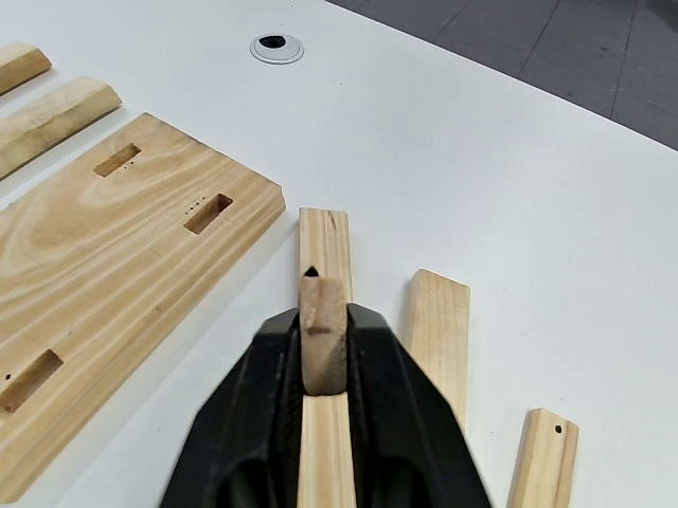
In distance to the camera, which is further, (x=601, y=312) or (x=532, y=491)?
(x=601, y=312)

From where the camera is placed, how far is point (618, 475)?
185 millimetres

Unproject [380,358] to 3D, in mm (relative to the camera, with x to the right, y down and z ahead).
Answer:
(10, 17, 71)

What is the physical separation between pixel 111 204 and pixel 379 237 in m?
0.18

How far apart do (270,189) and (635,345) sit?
0.28 m

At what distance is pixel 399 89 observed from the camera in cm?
33.5

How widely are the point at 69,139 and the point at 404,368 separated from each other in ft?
1.16

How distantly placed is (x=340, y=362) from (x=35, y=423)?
0.522ft

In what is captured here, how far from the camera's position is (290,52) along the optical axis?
1.150ft

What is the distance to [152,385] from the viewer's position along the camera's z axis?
0.19m

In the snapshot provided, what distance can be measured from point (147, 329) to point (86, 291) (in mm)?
40

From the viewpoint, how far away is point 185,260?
0.633 feet

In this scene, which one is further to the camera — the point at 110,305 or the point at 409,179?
the point at 409,179

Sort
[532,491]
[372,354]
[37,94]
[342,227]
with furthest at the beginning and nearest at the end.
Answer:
[37,94] > [342,227] > [532,491] > [372,354]

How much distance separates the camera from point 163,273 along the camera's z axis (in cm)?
18.7

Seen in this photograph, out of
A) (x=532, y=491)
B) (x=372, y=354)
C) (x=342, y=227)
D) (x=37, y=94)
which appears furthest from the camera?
(x=37, y=94)

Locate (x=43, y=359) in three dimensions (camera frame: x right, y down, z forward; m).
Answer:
(-0.146, 0.039, 0.161)

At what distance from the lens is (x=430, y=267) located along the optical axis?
0.24 metres

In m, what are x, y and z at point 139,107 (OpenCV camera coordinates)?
(-0.182, -0.164, 0.301)

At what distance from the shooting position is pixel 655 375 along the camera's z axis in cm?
21.7

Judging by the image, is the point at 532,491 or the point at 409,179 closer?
the point at 532,491

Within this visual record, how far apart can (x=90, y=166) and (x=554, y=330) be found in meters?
0.34

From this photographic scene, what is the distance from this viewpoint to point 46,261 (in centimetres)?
18.4
